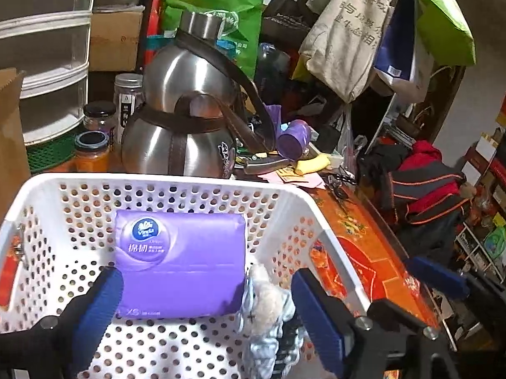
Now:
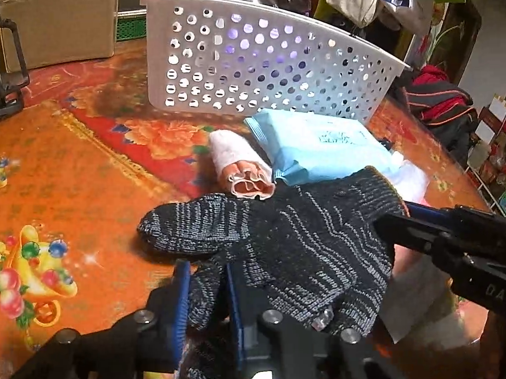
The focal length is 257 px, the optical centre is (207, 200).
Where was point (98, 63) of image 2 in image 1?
hidden
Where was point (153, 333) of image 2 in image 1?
on the gripper
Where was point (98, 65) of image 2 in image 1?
hidden
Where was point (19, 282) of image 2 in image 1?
out of view
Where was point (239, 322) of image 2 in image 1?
on the gripper
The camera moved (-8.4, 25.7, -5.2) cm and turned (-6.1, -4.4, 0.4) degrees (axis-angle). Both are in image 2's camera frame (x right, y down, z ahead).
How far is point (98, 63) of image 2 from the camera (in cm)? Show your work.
Same point in image 1: hidden, so can't triangulate
Depth by eye ≈ 35.1 cm
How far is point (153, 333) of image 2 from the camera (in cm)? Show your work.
Same point in image 1: it moves with the camera, so can't triangulate
Depth by eye ≈ 7.3 cm
